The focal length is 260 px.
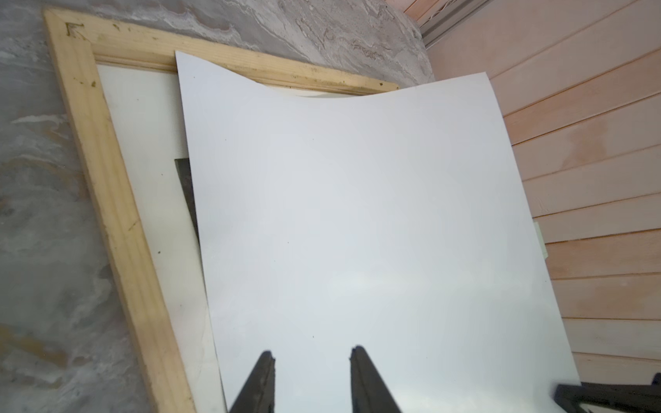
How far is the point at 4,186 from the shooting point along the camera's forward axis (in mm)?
103

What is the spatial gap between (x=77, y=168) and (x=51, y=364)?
82 millimetres

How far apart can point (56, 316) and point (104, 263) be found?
0.085ft

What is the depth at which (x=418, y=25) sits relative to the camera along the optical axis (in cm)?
53.6

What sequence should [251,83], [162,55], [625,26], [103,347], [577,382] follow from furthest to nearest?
[625,26] → [577,382] → [251,83] → [162,55] → [103,347]

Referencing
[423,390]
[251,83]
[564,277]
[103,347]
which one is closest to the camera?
[103,347]

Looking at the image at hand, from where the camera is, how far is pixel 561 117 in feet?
1.568

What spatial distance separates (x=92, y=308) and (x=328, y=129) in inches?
7.48

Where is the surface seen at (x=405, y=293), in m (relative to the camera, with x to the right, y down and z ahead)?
(0.061, 0.068, 0.223)

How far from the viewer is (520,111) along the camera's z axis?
510 mm

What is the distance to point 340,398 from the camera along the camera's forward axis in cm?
17.7

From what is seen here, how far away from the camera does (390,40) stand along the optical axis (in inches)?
16.46

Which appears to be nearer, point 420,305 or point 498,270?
point 420,305

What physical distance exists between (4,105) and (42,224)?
5.3cm

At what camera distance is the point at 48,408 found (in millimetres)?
98

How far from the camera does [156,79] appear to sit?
0.154 meters

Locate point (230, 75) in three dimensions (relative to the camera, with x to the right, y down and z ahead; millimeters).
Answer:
(-70, -85, 179)

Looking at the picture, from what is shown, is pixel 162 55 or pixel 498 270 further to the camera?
pixel 498 270

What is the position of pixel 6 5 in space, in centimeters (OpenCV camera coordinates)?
(-15.5, -9.0, 11.6)

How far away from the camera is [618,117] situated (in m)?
0.440

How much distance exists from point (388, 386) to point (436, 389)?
47mm

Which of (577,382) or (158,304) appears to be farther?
(577,382)

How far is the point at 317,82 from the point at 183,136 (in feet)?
0.431
